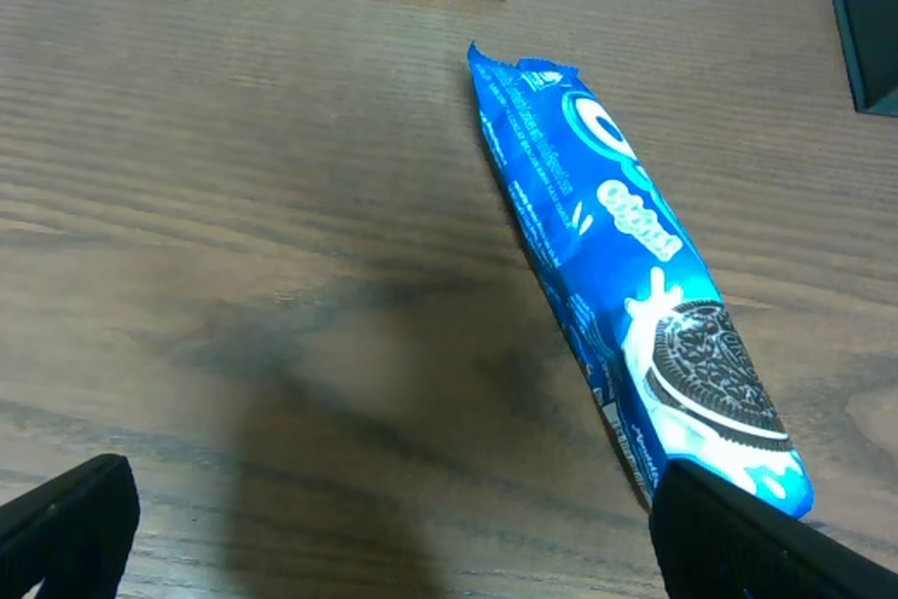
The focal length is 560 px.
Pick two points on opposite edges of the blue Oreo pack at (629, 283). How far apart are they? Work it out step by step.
Actual size ≈ 4.9 cm
Opposite edges: (557, 319), (696, 252)
Size in the image = √((696 - 557)² + (319 - 252)²) = 154 px
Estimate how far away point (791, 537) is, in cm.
6.5
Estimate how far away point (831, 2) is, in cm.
26.6
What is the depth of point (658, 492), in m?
0.09
